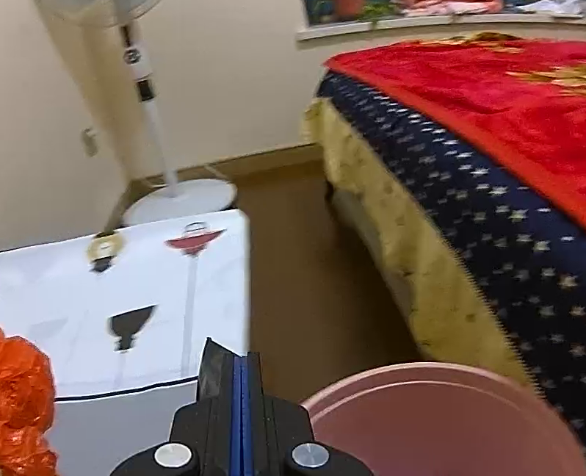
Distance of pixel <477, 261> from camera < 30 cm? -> no
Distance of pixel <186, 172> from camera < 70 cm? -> no
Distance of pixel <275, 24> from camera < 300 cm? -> yes
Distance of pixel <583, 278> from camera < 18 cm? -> no
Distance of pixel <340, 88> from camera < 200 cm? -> yes
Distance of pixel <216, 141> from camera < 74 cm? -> no
